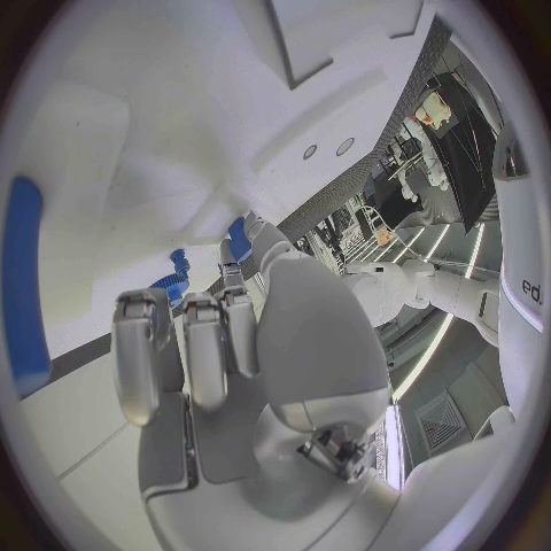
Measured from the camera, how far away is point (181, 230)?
0.339 ft

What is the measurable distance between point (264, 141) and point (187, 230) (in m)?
0.076

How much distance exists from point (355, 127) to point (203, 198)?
136 millimetres

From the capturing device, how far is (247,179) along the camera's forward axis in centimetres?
10.2

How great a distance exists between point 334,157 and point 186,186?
0.142m

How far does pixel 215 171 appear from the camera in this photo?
0.079 m

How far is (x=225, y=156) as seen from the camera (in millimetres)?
74

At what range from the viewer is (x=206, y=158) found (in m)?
0.067

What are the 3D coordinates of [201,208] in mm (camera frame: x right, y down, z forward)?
(-48, -37, 98)

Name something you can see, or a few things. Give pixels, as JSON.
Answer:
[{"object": "blue gear", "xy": [172, 284]}]

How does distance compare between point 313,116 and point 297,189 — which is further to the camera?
point 297,189

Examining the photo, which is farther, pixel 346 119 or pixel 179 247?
pixel 179 247

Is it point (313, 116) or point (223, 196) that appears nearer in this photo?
point (313, 116)

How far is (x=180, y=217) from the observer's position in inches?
3.59

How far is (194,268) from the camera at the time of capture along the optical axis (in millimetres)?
182

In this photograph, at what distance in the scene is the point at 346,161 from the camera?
0.537 feet

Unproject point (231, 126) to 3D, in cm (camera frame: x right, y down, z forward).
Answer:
(-1.8, -5.6, 5.9)

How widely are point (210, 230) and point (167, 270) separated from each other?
5.8 cm
